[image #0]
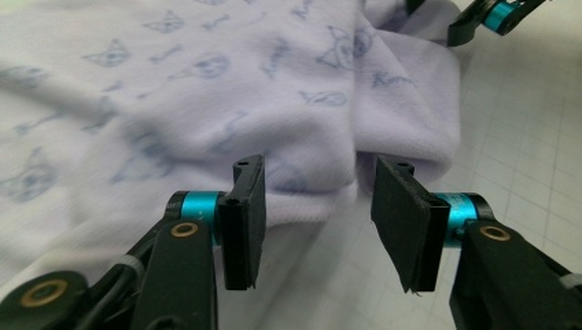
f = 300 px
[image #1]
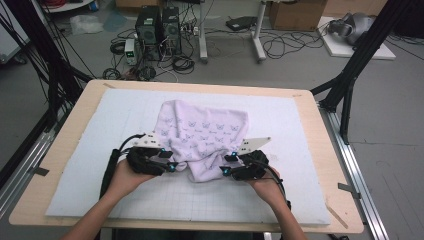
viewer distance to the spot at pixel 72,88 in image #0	0.192 m
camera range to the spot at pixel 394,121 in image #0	0.156 m
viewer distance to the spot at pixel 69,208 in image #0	0.156 m
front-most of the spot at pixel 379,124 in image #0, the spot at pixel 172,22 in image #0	the spot at pixel 379,124 in image #0
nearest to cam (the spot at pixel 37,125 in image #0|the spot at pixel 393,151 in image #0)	the spot at pixel 393,151 in image #0
